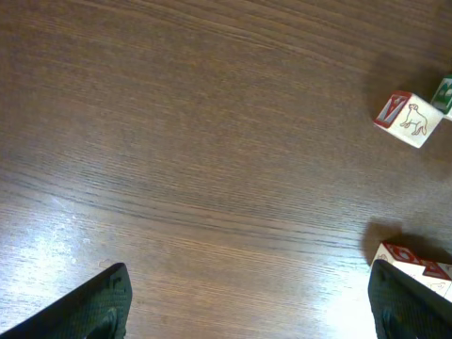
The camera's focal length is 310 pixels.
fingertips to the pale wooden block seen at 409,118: Right 113 millimetres / up 9 millimetres / forward 143 millimetres
